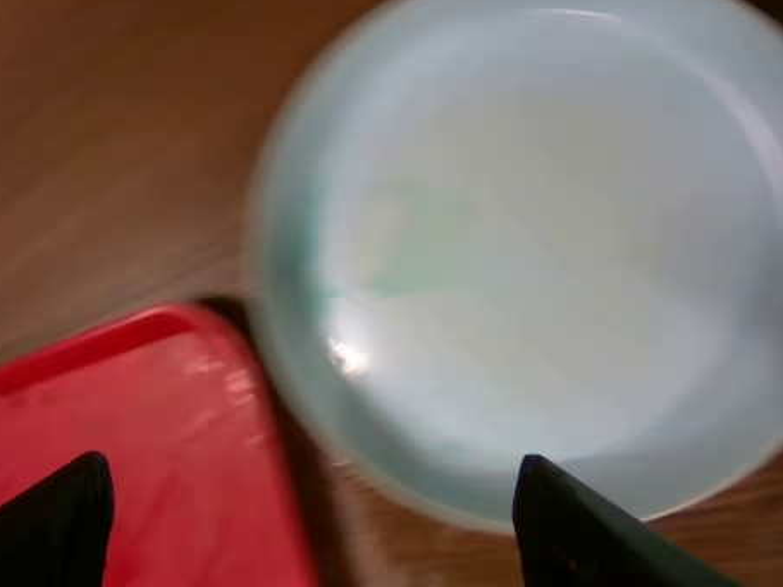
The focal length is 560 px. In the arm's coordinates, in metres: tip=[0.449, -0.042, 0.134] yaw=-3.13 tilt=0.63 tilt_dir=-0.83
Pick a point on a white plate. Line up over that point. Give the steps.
White plate: pixel (561, 231)
Going straight down, the gripper lands at: (464, 375)
Error right in the picture ≈ 0.035 m
Error up in the picture ≈ 0.054 m
Picture right, in the arm's axes = (cos(yaw), sin(yaw)) = (cos(-3.13), sin(-3.13)) = (-1.000, -0.012)
Picture up, in the arm's axes = (-sin(yaw), cos(yaw)) = (0.012, -1.000)
Move = error right * picture right + error up * picture up = 0.035 * (-1.000, -0.012) + 0.054 * (0.012, -1.000) = (-0.034, -0.054) m
Goal = tip + move = (0.449, -0.042) + (-0.034, -0.054) = (0.415, -0.096) m
Distance to move = sqrt((-0.034)^2 + (-0.054)^2) = 0.064 m
Lined up before moving (within 0.02 m)? 0.064 >= 0.02, so no
